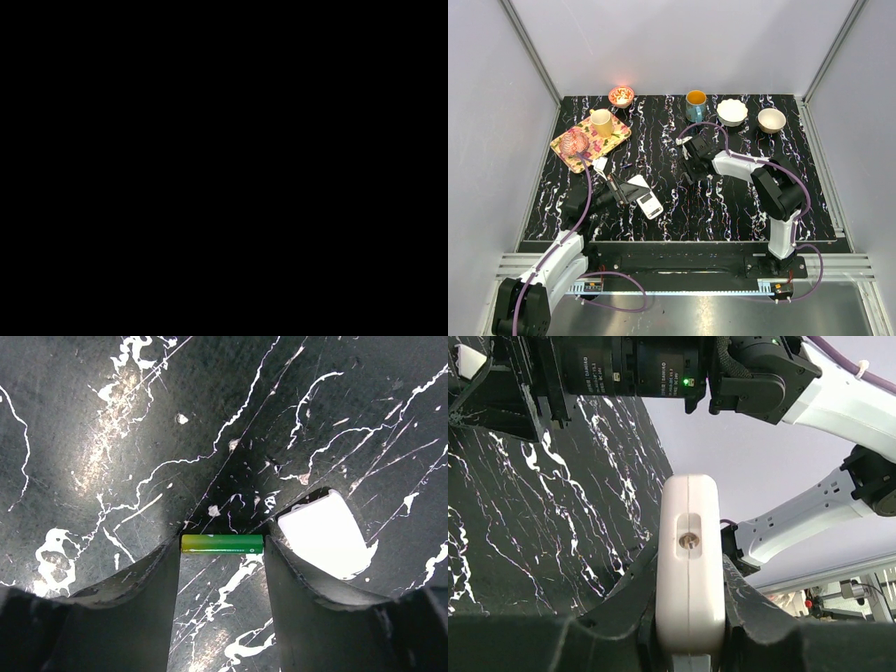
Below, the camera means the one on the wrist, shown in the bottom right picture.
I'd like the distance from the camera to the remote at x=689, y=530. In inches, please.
It's 3.6 in away.
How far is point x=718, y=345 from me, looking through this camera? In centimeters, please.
That's 25.3 cm.
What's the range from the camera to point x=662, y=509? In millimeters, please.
98 mm or so.
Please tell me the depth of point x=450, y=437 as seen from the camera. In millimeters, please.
About 301 mm from the camera.
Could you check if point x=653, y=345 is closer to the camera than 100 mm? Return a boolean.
false
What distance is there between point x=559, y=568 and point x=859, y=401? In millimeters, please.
That's roughly 334 mm.
